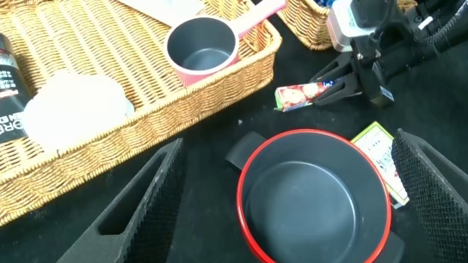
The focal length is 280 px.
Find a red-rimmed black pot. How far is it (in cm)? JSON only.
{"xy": [313, 205], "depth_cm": 32.1}
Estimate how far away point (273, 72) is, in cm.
37.8
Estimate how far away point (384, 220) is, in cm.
25.7
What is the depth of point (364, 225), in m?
0.295
